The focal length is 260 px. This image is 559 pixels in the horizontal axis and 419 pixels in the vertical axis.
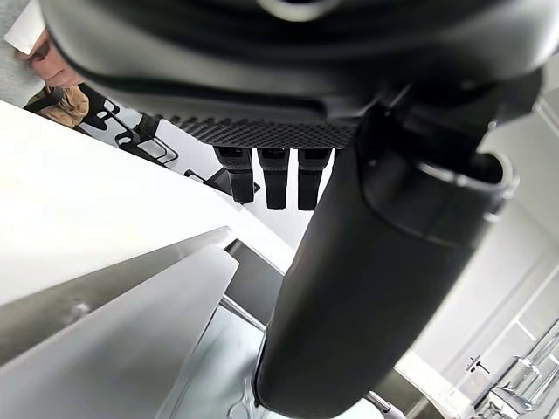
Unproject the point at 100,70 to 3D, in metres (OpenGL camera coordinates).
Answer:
(-0.033, 0.026, -0.045)

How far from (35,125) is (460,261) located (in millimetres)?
244

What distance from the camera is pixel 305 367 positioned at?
6.7 centimetres

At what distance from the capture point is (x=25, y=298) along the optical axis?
0.252ft

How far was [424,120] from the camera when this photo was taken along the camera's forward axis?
4.4 centimetres

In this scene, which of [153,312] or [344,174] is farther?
[153,312]

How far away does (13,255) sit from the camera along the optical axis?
0.083 metres

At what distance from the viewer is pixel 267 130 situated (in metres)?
0.069

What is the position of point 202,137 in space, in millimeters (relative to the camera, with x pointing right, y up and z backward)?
(-27, 25, -78)

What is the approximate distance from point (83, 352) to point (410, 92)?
0.332 feet

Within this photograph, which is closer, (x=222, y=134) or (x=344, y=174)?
(x=344, y=174)

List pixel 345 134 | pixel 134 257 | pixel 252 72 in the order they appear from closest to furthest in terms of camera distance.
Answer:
pixel 252 72
pixel 345 134
pixel 134 257

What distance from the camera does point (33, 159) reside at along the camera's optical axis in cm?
13.3

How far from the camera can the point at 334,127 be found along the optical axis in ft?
0.201

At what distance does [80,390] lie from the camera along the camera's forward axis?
6.3 centimetres

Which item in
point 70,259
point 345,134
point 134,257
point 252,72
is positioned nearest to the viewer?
point 252,72

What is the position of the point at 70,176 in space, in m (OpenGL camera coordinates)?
(-0.127, 0.025, -0.150)

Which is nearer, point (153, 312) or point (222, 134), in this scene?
point (222, 134)

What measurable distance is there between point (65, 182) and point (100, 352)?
0.111 metres

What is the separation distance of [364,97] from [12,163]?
0.155 meters

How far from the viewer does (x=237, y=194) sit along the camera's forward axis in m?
0.154

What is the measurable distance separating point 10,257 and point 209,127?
7.8 cm

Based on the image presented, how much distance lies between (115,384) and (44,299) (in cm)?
3.7
